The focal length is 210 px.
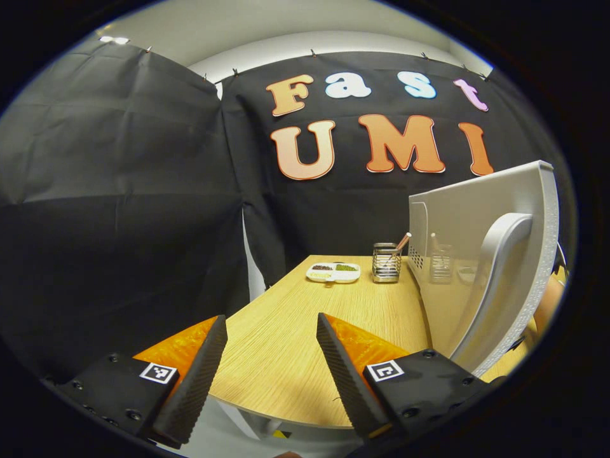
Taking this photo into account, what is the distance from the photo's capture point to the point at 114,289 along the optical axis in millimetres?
360

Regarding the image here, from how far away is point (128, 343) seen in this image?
350mm

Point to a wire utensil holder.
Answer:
(386, 262)

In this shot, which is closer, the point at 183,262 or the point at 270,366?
the point at 270,366

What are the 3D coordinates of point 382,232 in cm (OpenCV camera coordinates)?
(35.9, 1.7, 89.4)

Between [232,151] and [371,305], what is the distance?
0.992m

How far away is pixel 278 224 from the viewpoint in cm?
111.7

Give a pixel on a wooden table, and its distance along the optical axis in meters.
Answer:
(298, 356), 0.238 meters

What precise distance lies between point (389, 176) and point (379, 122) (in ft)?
0.966

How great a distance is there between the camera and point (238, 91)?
0.921 m

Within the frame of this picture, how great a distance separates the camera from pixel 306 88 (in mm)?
835

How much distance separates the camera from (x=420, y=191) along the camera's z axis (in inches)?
31.38

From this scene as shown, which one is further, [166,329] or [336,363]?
[166,329]

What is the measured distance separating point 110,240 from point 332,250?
0.914 meters

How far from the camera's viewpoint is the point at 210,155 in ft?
2.604

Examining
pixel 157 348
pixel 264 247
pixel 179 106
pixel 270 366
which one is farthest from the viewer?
pixel 264 247

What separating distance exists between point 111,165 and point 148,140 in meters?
0.192

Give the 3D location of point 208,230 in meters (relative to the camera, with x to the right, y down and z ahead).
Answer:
(-0.390, 0.007, 0.762)

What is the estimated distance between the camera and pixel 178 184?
2.003 ft
